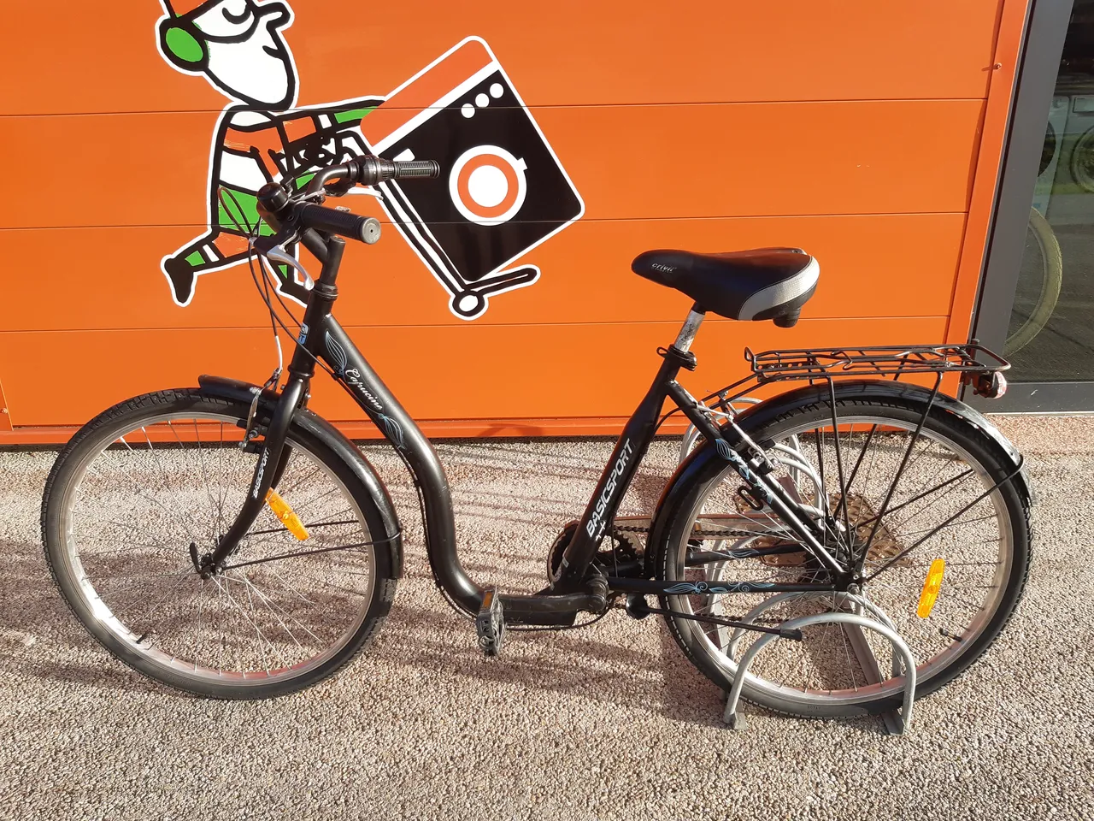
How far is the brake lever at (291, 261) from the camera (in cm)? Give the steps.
Opposite edges: (268, 250), (313, 287)
Physical size ~ 7.3 cm
Apparent size = sqrt((313 - 268)**2 + (287 - 250)**2) = 58 px
Focal length ~ 820 px
Distance = focal length * physical size / apparent size = 820 * 7.3 / 58 = 103.2 cm
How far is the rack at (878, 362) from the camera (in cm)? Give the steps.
Opposite edges: (751, 368), (1008, 362)
Physical size ~ 40.9 cm
Apparent size = sqrt((1008 - 751)**2 + (368 - 362)**2) = 257 px
Distance = focal length * physical size / apparent size = 820 * 40.9 / 257 = 130.5 cm
